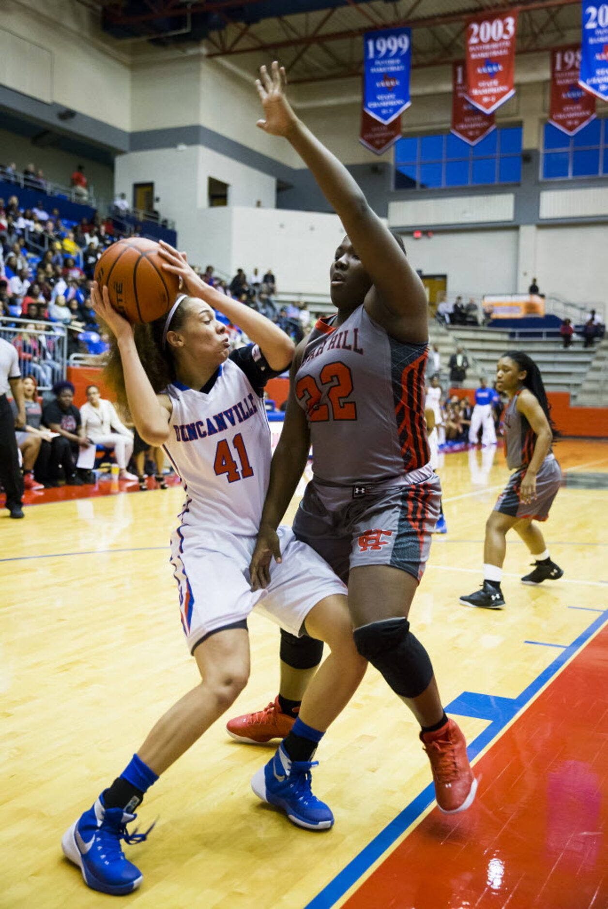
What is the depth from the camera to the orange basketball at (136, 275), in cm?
246.3
